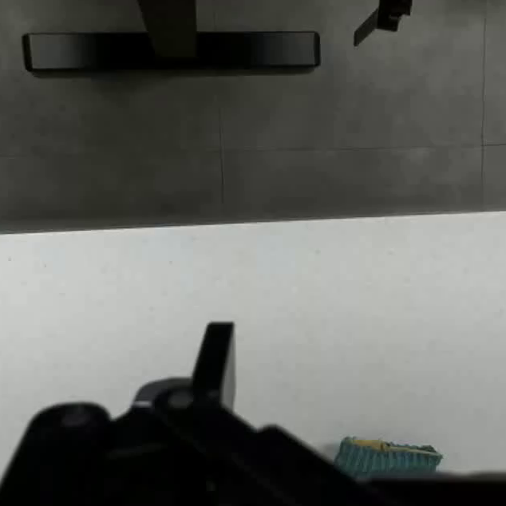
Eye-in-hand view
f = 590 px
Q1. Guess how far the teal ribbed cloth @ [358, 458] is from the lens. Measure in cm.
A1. 43.6 cm

